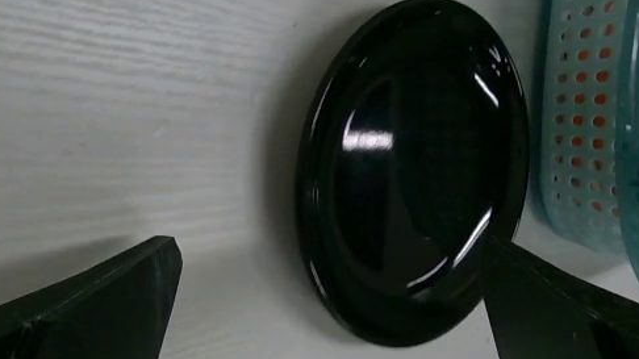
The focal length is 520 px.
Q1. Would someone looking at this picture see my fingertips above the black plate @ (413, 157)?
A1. no

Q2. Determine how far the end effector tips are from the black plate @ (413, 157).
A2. around 8.4 centimeters

